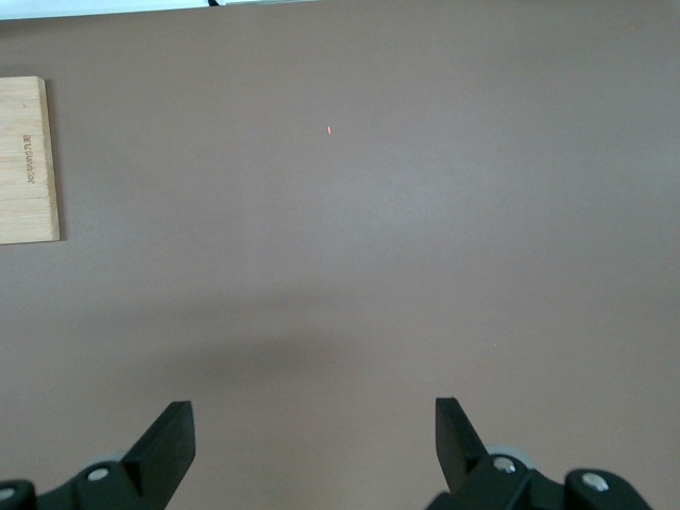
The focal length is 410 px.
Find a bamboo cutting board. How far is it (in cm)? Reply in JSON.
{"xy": [29, 218], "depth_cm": 59.6}
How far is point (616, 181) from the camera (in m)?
0.621
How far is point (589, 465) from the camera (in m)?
0.643
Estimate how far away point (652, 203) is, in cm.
62.3
